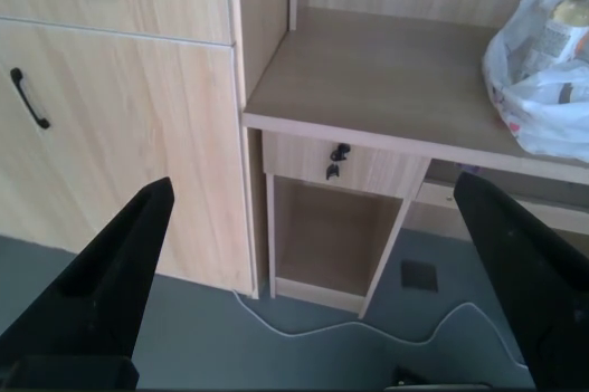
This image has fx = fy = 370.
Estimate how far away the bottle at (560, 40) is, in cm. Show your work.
Physical size: about 6.2 cm
Edge pixels: (542, 30), (578, 50)
Size in pixels = sqrt((578 - 542)^2 + (50 - 30)^2) = 41 px
Depth = focal length * physical size / size in pixels = 370 * 6.2 / 41 = 56.0 cm
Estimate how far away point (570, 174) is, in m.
0.533
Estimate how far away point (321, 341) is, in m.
0.999
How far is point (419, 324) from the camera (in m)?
1.030
